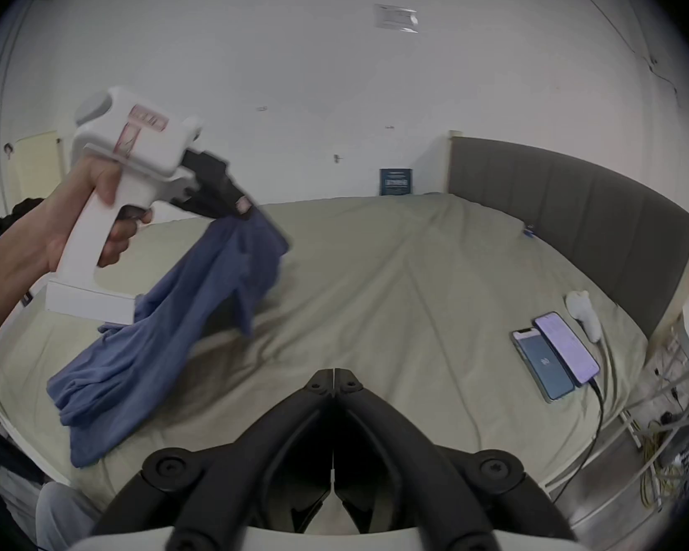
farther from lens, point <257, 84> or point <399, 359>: Point <257, 84>
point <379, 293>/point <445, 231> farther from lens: Point <445, 231>
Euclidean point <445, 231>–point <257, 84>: 103.7 cm
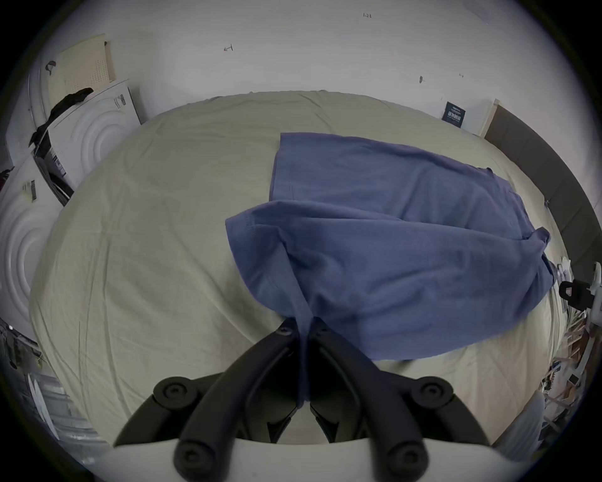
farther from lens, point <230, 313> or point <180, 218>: Point <180, 218>
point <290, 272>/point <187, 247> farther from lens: Point <187, 247>
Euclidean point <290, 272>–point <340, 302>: 4.3 cm
